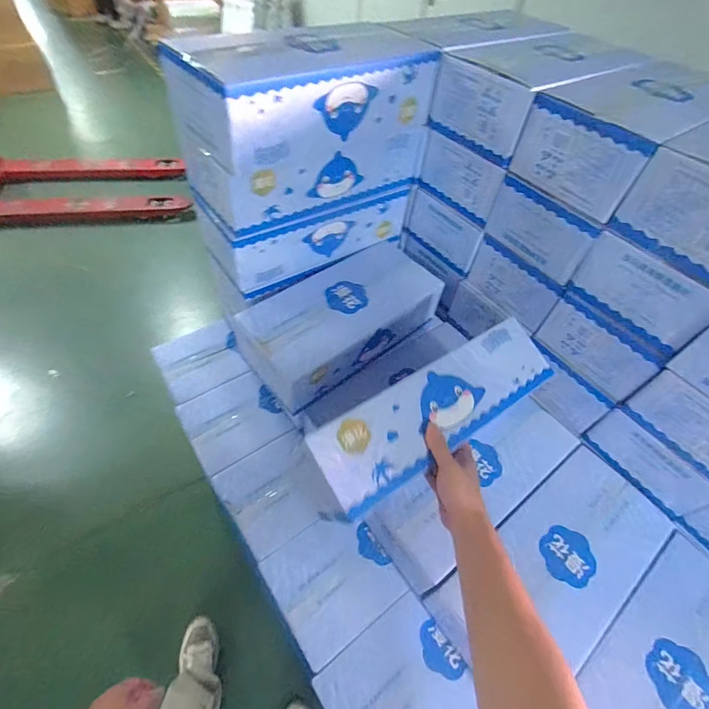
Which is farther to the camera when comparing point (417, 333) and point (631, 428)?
point (417, 333)

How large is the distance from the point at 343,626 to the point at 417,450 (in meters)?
0.361

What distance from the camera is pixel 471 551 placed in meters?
0.443

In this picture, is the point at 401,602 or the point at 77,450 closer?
the point at 401,602

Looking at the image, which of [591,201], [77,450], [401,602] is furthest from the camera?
[77,450]

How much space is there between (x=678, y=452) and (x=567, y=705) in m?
0.476

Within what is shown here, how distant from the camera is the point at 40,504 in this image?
4.990ft

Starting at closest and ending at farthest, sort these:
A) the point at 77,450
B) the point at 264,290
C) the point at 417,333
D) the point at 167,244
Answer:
the point at 264,290
the point at 417,333
the point at 77,450
the point at 167,244

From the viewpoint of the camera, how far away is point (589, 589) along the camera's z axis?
600 millimetres

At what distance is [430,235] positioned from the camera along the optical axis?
2.821ft

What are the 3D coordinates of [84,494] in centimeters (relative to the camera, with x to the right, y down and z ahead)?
(-108.5, 56.2, 156.5)

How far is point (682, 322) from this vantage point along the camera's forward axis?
1.805 ft

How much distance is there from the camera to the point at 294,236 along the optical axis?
0.741 m

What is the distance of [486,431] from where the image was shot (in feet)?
2.451

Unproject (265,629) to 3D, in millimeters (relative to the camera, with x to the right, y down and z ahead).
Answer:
(-314, 967, 1370)

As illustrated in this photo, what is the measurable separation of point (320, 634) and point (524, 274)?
2.344 feet

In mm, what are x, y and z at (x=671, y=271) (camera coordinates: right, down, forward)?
(439, -115, 540)

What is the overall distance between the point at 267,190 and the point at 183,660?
4.237 feet

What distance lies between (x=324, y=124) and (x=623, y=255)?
49.5cm

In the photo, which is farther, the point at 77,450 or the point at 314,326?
the point at 77,450

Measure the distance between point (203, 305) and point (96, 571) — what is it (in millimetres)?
1282

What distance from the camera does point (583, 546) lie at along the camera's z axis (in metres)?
0.632

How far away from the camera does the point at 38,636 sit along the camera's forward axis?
1.413m
